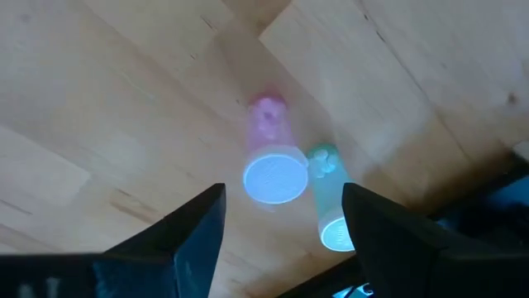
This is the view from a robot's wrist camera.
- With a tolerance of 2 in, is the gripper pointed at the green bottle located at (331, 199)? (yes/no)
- Yes
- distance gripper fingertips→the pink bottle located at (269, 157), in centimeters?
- 1.7 cm
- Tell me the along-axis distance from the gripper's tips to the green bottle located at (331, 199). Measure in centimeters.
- 2.6 cm
